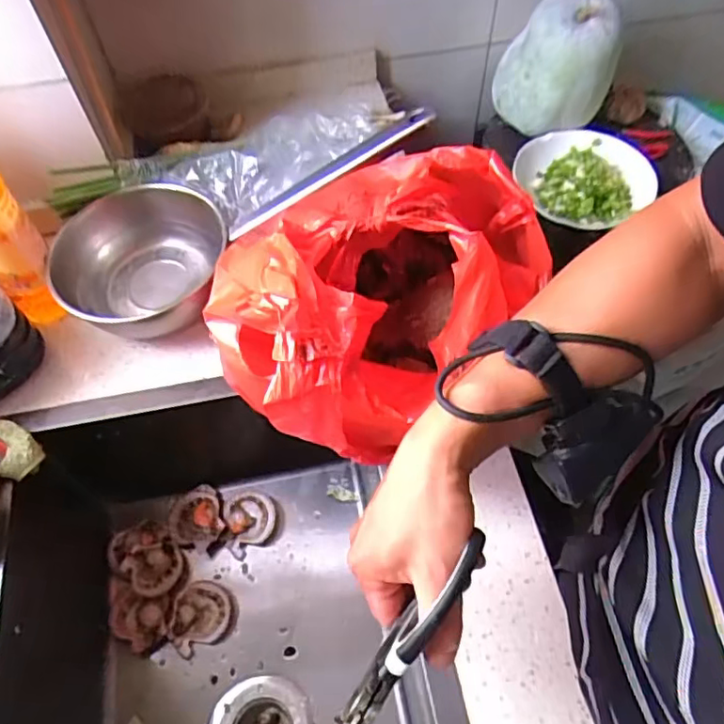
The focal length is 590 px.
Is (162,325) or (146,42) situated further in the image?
(146,42)

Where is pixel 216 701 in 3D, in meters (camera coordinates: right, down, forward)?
(-0.161, 0.376, 0.650)

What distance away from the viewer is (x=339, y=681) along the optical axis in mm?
667

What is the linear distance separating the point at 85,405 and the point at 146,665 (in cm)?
30.4

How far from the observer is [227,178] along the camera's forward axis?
2.122 feet

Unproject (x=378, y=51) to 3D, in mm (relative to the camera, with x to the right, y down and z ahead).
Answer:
(24, -446, 844)

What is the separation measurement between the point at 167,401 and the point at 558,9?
0.718 m

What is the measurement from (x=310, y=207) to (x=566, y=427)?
0.913 ft

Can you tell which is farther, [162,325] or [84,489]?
[84,489]

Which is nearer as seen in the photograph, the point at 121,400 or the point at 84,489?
the point at 121,400

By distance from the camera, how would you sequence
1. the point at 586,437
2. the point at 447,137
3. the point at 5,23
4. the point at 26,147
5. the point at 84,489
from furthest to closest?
the point at 447,137, the point at 84,489, the point at 26,147, the point at 5,23, the point at 586,437

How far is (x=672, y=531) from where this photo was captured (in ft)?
1.137

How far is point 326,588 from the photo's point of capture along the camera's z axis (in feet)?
2.357

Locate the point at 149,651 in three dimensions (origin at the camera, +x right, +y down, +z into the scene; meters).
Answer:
(-0.242, 0.328, 0.667)

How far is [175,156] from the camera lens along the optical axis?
725mm

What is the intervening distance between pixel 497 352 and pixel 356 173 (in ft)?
0.919

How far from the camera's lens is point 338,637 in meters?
0.691

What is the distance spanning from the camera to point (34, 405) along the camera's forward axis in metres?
0.613

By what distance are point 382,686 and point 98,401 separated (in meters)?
0.428

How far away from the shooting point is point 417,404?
1.300 ft

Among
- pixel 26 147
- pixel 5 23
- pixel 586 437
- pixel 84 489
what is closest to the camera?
pixel 586 437

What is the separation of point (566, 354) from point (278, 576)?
518mm

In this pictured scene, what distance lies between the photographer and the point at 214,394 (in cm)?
60.8
